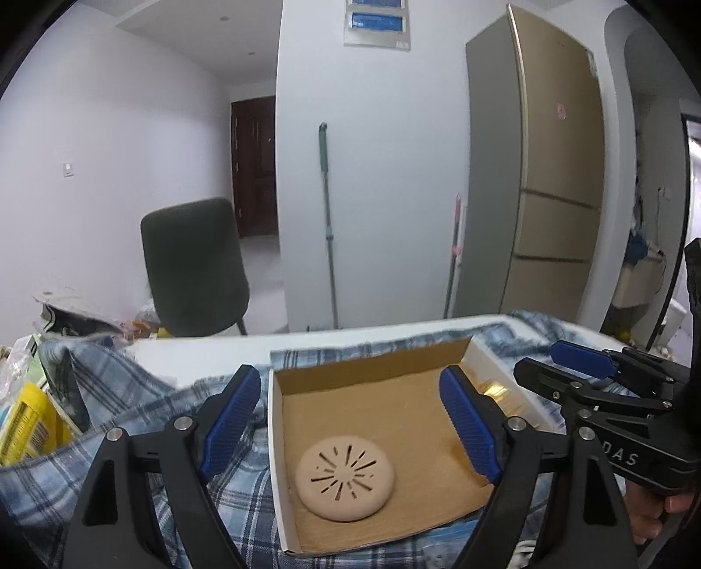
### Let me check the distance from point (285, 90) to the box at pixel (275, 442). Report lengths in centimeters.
136.0

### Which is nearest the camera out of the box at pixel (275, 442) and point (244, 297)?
box at pixel (275, 442)

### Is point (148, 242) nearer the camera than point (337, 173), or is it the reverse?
point (148, 242)

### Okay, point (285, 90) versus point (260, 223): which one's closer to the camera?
point (285, 90)

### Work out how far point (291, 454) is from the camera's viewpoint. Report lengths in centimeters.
20.8

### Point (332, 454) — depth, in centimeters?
19.6

